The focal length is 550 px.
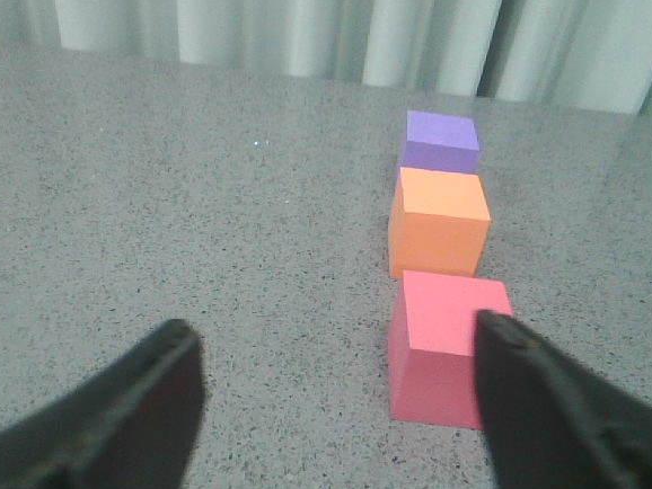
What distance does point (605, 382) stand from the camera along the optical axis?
84mm

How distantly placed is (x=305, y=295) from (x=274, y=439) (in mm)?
111

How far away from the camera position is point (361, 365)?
0.34 m

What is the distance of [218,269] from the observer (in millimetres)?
398

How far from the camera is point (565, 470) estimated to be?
0.08 meters

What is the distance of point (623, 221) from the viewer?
49.7 centimetres

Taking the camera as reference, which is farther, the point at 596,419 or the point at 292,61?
the point at 292,61

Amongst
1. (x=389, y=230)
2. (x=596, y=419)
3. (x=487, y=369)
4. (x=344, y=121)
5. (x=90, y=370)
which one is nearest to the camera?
(x=596, y=419)

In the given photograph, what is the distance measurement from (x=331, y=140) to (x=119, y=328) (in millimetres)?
302

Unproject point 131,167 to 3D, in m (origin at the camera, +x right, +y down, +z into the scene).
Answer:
(-0.172, -0.068, 0.492)

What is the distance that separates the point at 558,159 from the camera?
58.3cm

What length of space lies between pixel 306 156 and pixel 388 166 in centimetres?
8.1

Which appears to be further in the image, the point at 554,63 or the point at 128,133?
the point at 554,63

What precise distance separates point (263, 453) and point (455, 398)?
0.345 feet

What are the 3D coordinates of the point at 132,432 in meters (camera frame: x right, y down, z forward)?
(-0.027, 0.026, 0.080)

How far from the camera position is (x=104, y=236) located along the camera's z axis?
1.367 feet

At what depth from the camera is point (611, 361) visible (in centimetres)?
36.5

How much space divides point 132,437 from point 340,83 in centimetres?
64.7

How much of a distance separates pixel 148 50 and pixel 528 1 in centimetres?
46.6

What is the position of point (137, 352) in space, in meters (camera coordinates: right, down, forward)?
(-0.032, 0.018, 0.094)

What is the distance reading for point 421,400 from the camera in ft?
1.00

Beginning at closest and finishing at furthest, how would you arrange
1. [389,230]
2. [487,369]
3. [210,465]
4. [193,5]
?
1. [487,369]
2. [210,465]
3. [389,230]
4. [193,5]

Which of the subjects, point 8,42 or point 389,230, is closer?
point 389,230
